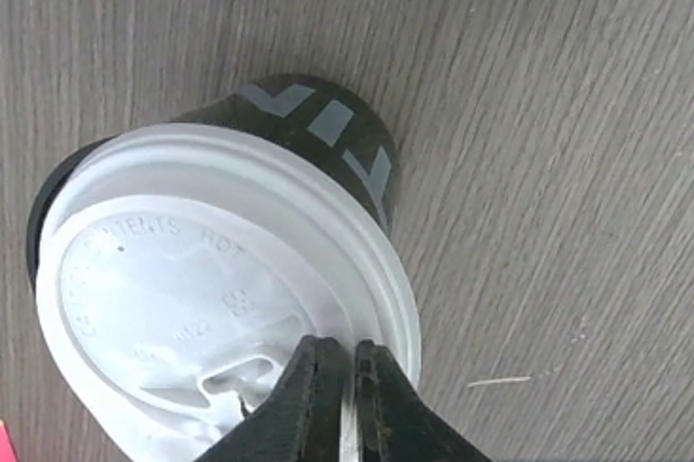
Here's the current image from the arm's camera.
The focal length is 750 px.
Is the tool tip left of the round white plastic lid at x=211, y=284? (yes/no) No
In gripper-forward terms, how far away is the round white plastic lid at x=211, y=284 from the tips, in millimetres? 7
